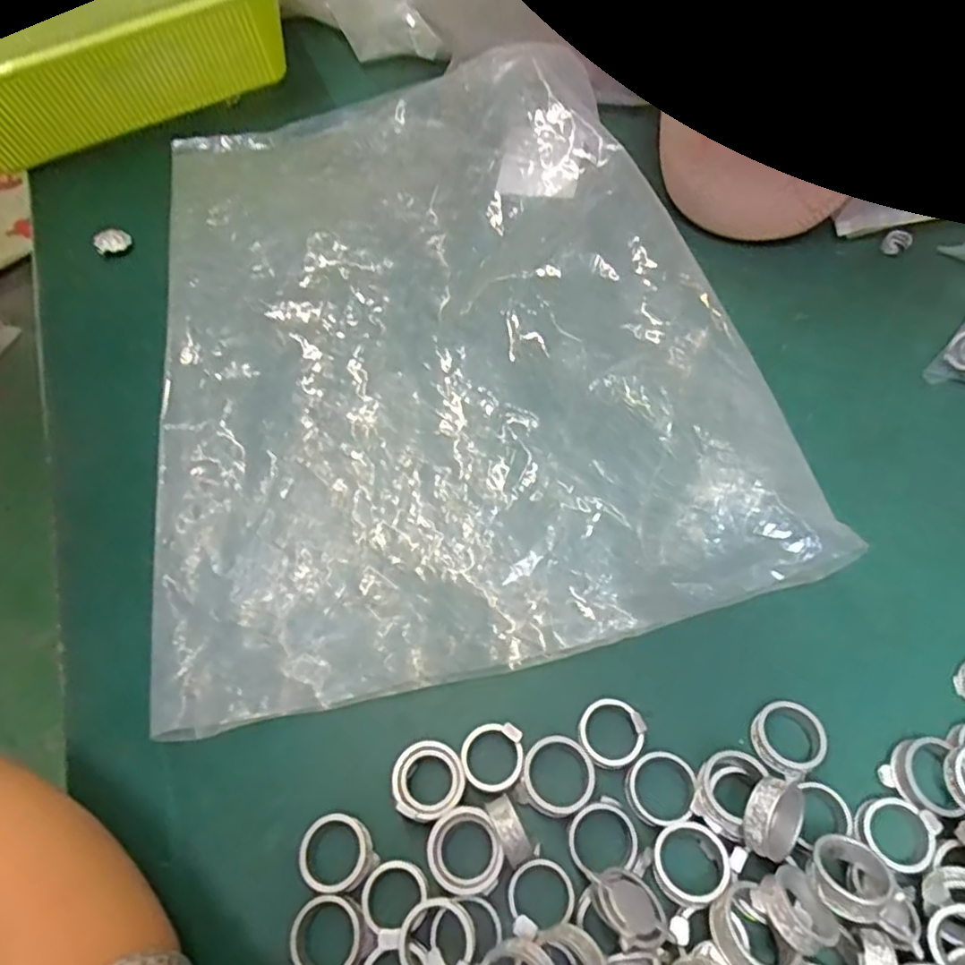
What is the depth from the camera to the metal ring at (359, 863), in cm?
24.3
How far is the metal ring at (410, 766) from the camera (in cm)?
25.3
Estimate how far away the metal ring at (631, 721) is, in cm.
26.2
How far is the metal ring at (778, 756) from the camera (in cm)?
25.9
